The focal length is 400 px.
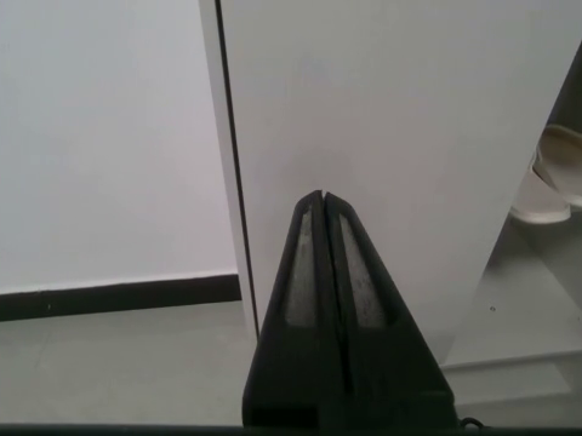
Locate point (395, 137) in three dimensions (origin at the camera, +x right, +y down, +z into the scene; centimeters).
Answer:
(7.3, -5.6, 27.8)

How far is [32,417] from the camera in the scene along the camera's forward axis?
23.49 inches

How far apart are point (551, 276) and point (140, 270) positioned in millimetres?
681

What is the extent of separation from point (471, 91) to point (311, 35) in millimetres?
115

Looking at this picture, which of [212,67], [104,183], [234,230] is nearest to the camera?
[212,67]

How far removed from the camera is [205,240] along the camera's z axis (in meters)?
0.67

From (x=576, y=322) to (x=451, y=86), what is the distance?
48.6 cm

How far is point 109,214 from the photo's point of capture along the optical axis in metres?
0.62

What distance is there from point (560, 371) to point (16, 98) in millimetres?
869

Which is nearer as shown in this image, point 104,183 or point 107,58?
point 107,58

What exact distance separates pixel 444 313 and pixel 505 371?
11.73 inches

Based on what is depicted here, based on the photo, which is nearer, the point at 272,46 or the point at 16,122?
the point at 272,46

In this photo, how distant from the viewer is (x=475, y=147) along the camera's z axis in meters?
0.29

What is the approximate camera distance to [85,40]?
0.47 metres

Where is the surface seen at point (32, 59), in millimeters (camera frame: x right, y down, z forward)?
(-310, -190, 478)

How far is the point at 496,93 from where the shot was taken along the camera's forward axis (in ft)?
0.88

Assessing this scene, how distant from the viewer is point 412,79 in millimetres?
253

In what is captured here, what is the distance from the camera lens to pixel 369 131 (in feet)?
0.89

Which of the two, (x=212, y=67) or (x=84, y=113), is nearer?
(x=212, y=67)

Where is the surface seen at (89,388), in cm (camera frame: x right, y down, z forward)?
(-32.5, 27.4, 63.6)

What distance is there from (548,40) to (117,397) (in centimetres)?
69.8

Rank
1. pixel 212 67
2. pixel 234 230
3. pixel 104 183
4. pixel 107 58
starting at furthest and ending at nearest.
pixel 104 183 → pixel 107 58 → pixel 234 230 → pixel 212 67

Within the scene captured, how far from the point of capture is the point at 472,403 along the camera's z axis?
605mm
